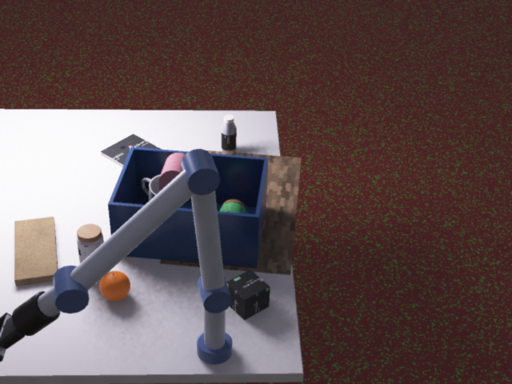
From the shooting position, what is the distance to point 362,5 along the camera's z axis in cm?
519.5

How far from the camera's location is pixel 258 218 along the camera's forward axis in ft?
6.50

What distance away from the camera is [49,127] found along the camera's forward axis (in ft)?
8.49

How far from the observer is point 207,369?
1.81 m

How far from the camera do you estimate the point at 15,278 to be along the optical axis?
1994 millimetres

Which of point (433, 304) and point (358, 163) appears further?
point (358, 163)

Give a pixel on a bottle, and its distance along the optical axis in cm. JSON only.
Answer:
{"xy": [229, 135], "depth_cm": 244.9}

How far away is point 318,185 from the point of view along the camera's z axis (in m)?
3.61

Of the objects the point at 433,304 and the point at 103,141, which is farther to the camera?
the point at 433,304

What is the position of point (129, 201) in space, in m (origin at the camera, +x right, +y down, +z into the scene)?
(-0.347, 0.025, 2.199)

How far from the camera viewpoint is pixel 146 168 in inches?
88.08

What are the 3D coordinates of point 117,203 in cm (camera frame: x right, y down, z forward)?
(-34.7, 2.9, 200.6)

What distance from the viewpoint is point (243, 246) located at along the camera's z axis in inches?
80.31

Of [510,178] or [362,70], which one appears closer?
[510,178]

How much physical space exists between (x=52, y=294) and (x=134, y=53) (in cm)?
322.8

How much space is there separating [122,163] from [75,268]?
3.064 ft

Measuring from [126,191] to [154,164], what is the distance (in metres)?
0.13

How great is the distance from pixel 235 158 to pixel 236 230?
257mm
